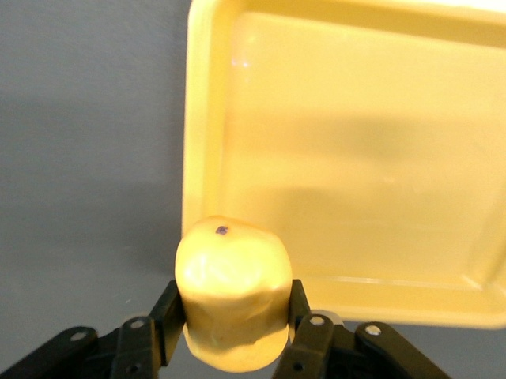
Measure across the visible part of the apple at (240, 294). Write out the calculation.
Real size ≈ 5.0 cm
Opposite edges: (178, 290), (289, 298)
Apparent size = √((289 - 178)² + (298 - 290)²) = 111 px
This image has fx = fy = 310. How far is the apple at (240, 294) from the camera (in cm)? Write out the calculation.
Distance from the camera = focal length × real size / apparent size = 310 × 5.0 / 111 = 14.0 cm
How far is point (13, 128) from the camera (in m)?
0.232
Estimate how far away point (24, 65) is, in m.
0.215
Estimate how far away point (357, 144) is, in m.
0.245
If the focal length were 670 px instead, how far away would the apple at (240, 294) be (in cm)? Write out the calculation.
Distance from the camera = focal length × real size / apparent size = 670 × 5.0 / 111 = 30.2 cm
